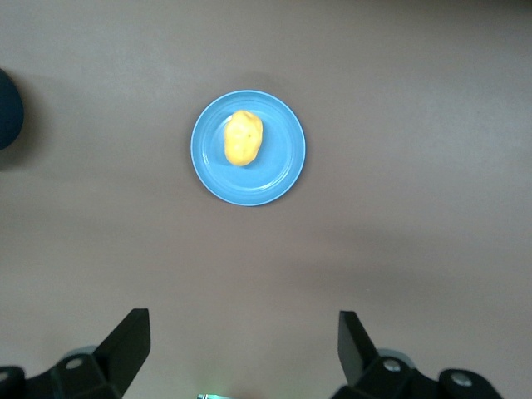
Are my fingertips within 700mm of the plate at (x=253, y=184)? (yes/no) Yes.
